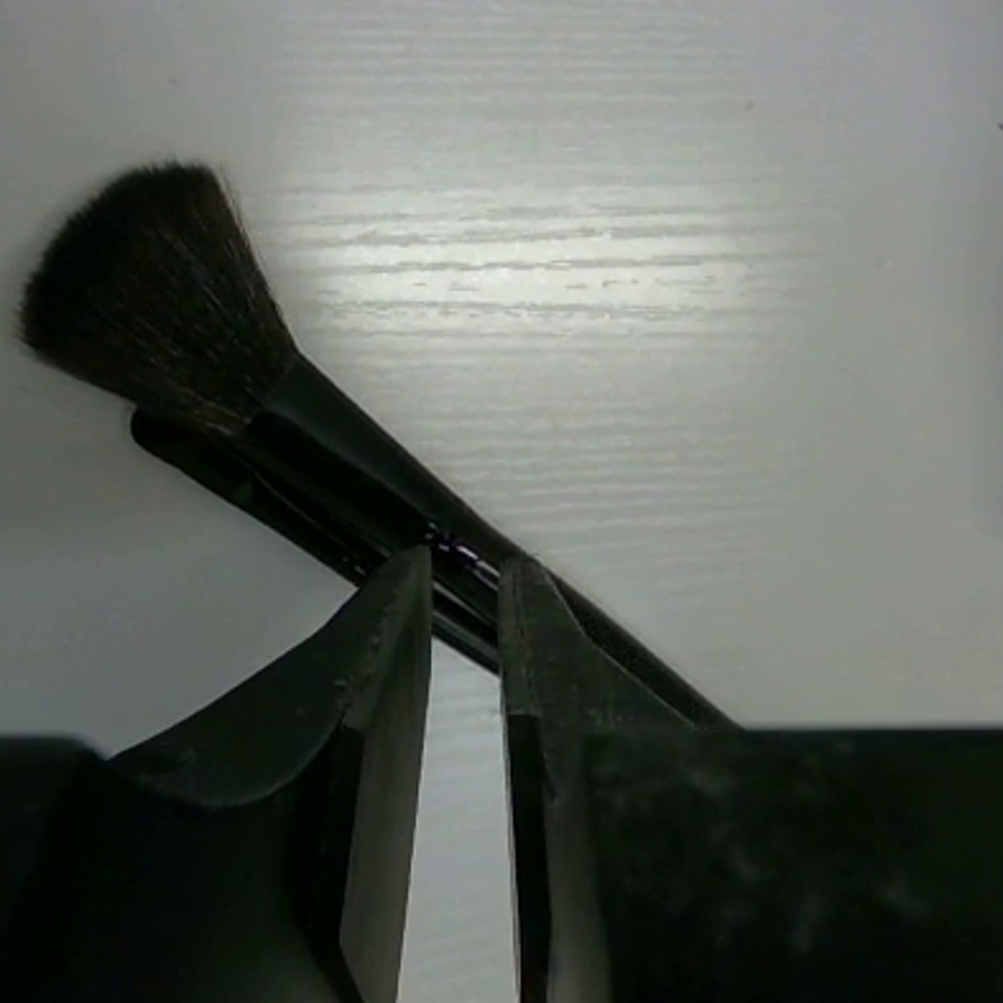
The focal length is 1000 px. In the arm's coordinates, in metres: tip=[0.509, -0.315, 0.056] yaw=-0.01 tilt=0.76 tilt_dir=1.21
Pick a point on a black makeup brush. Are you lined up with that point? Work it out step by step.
Black makeup brush: pixel (151, 304)
Spot straight below the gripper: (417, 523)
Error right in the image ≈ -0.042 m
Error up in the image ≈ 0.040 m
Image right, in the arm's axes = (cos(yaw), sin(yaw)) = (cos(-0.01), sin(-0.01)) = (1.000, -0.010)
Image up, in the arm's axes = (-sin(yaw), cos(yaw)) = (0.010, 1.000)
Move = error right · image right + error up · image up = -0.042 · (1.000, -0.010) + 0.040 · (0.010, 1.000) = (-0.042, 0.040) m
Target = tip + move = (0.509, -0.315) + (-0.042, 0.040) = (0.467, -0.275) m
Distance to move = √((-0.042)² + 0.040²) = 0.058 m
Lined up (within 0.02 m)? 0.058 ≥ 0.02, so no
